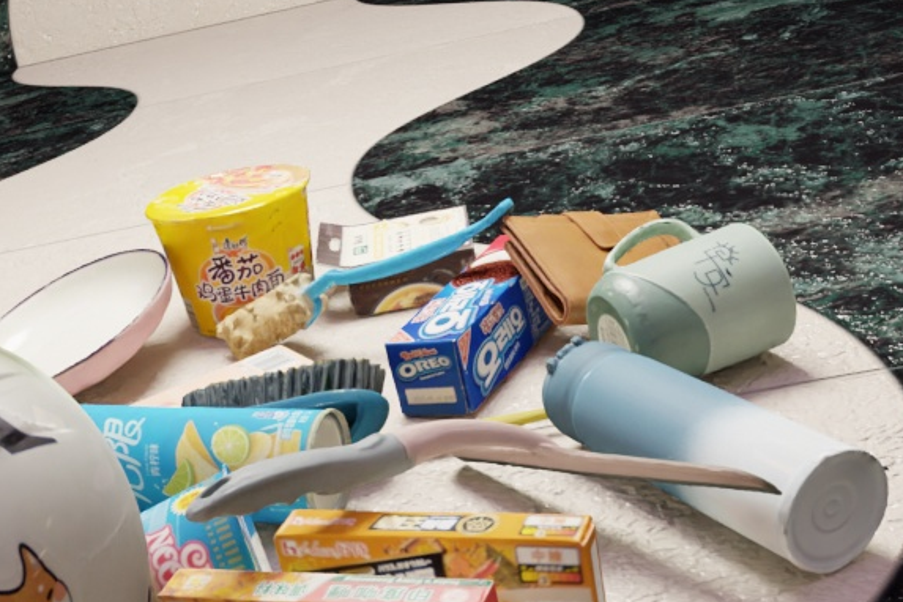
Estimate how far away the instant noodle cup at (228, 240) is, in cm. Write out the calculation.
Edge pixels: (157, 236), (308, 172)
Physical span parallel to the image plane ~ 13.6 cm
Span in pixels = sqrt((308 - 157)**2 + (236 - 172)**2) = 164 px
Focal length ~ 1450 px
Distance from the camera = focal length * physical span / span in pixels = 1450 * 13.6 / 164 = 120.2 cm
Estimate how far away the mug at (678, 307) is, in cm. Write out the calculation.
Edge pixels: (587, 302), (796, 302)
Physical span parallel to the image plane ~ 13.3 cm
Span in pixels = 796 - 587 = 209 px
Distance from the camera = focal length * physical span / span in pixels = 1450 * 13.3 / 209 = 92.3 cm
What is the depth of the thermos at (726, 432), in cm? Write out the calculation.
Edge pixels: (544, 379), (879, 526)
Physical span parallel to the image plane ~ 19.6 cm
Span in pixels = sqrt((879 - 544)**2 + (526 - 379)**2) = 366 px
Distance from the camera = focal length * physical span / span in pixels = 1450 * 19.6 / 366 = 77.7 cm
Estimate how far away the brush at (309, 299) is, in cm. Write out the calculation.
Edge pixels: (228, 347), (509, 198)
Physical span parallel to the image plane ~ 23.4 cm
Span in pixels = sqrt((509 - 228)**2 + (347 - 198)**2) = 318 px
Distance from the camera = focal length * physical span / span in pixels = 1450 * 23.4 / 318 = 106.7 cm
